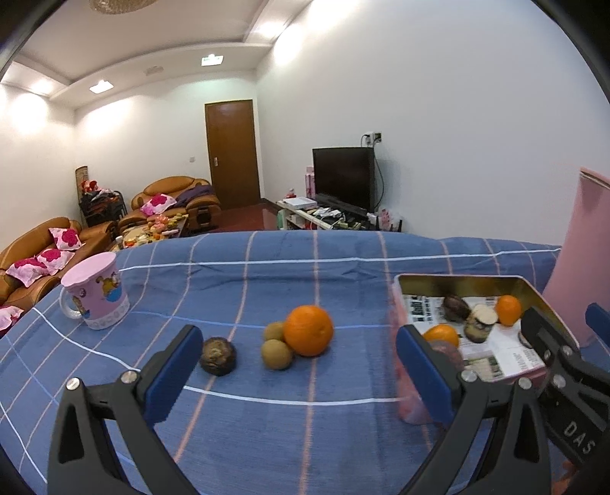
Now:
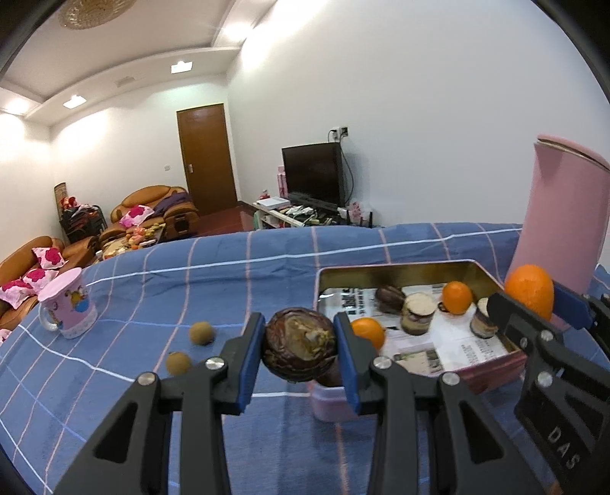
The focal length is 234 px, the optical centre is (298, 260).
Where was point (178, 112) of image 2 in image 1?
[206, 105]
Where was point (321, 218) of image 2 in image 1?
[350, 222]
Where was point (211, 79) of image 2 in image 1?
[241, 74]
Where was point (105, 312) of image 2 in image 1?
[138, 302]
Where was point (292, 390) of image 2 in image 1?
[378, 396]
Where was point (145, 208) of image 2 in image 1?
[167, 198]
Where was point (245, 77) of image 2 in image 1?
[276, 75]
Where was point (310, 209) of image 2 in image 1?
[338, 212]
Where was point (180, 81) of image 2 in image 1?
[209, 74]
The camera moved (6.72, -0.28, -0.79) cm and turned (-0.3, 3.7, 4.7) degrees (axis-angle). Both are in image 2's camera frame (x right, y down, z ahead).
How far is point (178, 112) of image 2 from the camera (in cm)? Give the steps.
Same point in image 1: (206, 105)
Lens distortion: too large to triangulate
Depth by eye ≈ 312.6 cm
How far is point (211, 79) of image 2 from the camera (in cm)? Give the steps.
Same point in image 1: (241, 74)
Lens distortion: too large to triangulate
Depth by eye ≈ 315.0 cm
